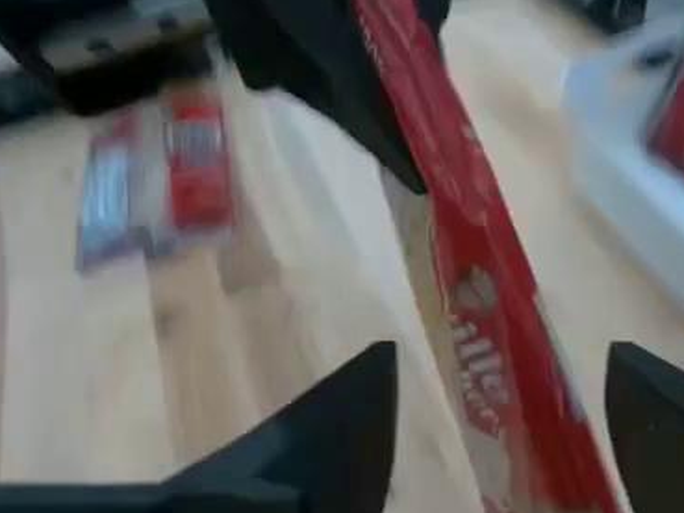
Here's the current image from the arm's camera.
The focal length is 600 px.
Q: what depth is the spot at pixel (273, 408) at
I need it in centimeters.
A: 32.2cm
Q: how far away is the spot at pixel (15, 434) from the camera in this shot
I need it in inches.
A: 13.8in
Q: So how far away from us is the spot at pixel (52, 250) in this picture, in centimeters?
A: 44.7cm
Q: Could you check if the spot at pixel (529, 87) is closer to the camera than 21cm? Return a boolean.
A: false
